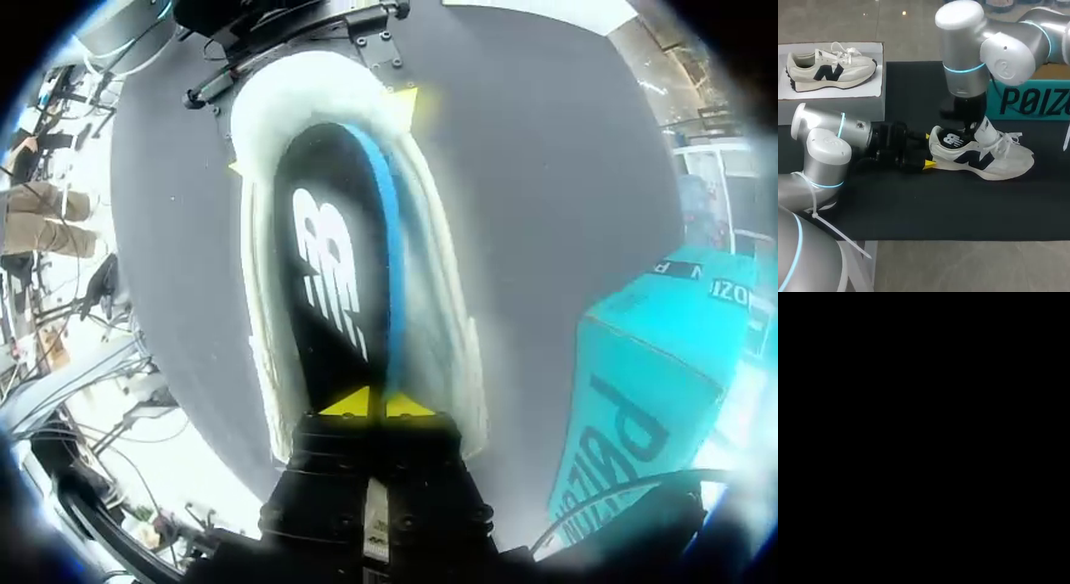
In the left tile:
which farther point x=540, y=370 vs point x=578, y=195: point x=540, y=370
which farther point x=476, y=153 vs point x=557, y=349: point x=557, y=349
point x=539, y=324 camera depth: 6.9 inches
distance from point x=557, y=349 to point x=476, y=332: 3.4 inches
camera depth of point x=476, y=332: 7.0 inches
